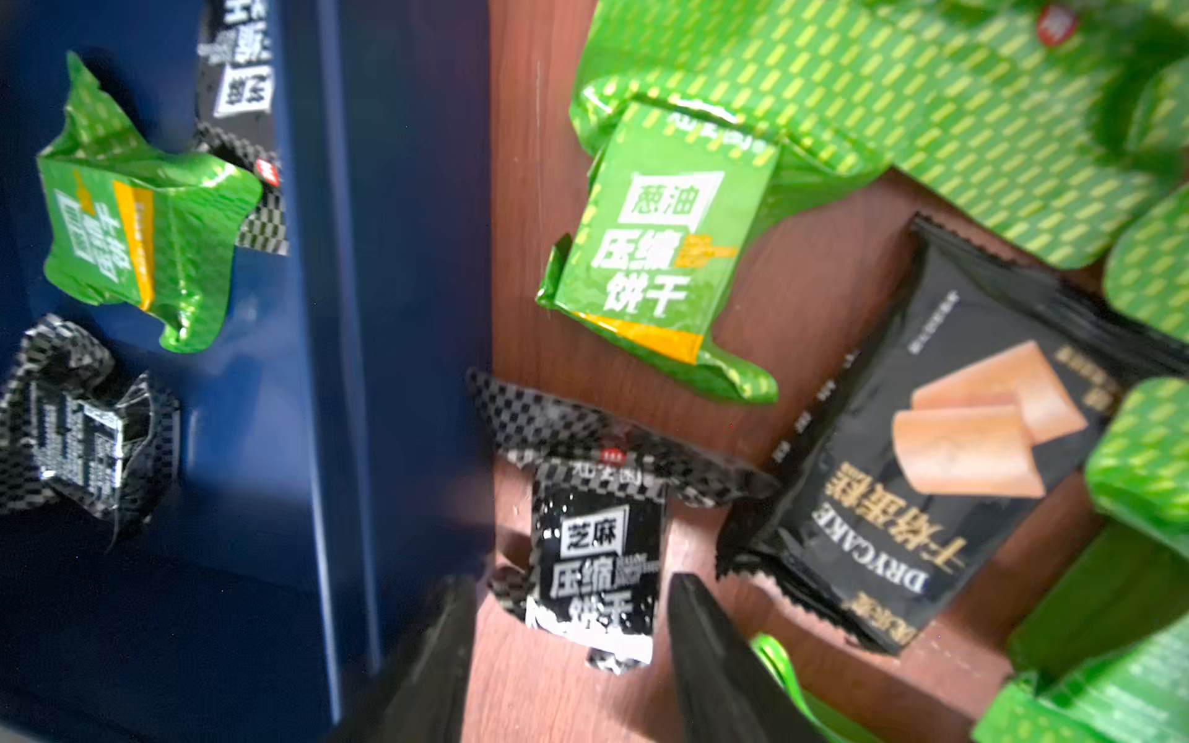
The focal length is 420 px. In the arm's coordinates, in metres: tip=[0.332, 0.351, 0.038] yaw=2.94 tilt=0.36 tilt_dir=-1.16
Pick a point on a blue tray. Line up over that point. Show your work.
Blue tray: pixel (225, 630)
Where the gripper would land: (585, 596)
Error right in the image ≈ -0.113 m
Error up in the image ≈ -0.031 m
Image right, in the arm's axes = (cos(yaw), sin(yaw)) = (cos(2.94), sin(2.94)) = (-0.980, 0.200)
Image up, in the arm's axes = (-sin(yaw), cos(yaw)) = (-0.200, -0.980)
Move = error right × image right + error up × image up = -0.113 × (-0.980, 0.200) + (-0.031) × (-0.200, -0.980) = (0.117, 0.008) m
New position = tip + move = (0.332, 0.351) + (0.117, 0.008) = (0.449, 0.359) m
Length of the move = √(0.117² + 0.008²) = 0.117 m
Already lined up (within 0.02 m)? 0.117 ≥ 0.02, so no
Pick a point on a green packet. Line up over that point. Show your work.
Green packet: pixel (146, 210)
Where the gripper would land: (585, 596)
Error right in the image ≈ -0.109 m
Error up in the image ≈ 0.083 m
Image right, in the arm's axes = (cos(yaw), sin(yaw)) = (cos(2.94), sin(2.94)) = (-0.980, 0.200)
Image up, in the arm's axes = (-sin(yaw), cos(yaw)) = (-0.200, -0.980)
Move = error right × image right + error up × image up = -0.109 × (-0.980, 0.200) + 0.083 × (-0.200, -0.980) = (0.090, -0.103) m
New position = tip + move = (0.332, 0.351) + (0.090, -0.103) = (0.422, 0.248) m
Length of the move = √(0.090² + (-0.103)²) = 0.137 m
Already lined up (within 0.02 m)? 0.137 ≥ 0.02, so no
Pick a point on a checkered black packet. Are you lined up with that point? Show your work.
Checkered black packet: pixel (88, 431)
Where the gripper would land: (585, 596)
Error right in the image ≈ -0.161 m
Error up in the image ≈ 0.023 m
Image right, in the arm's axes = (cos(yaw), sin(yaw)) = (cos(2.94), sin(2.94)) = (-0.980, 0.200)
Image up, in the arm's axes = (-sin(yaw), cos(yaw)) = (-0.200, -0.980)
Move = error right × image right + error up × image up = -0.161 × (-0.980, 0.200) + 0.023 × (-0.200, -0.980) = (0.153, -0.055) m
New position = tip + move = (0.332, 0.351) + (0.153, -0.055) = (0.485, 0.296) m
Length of the move = √(0.153² + (-0.055)²) = 0.163 m
Lined up (within 0.02 m)? 0.163 ≥ 0.02, so no
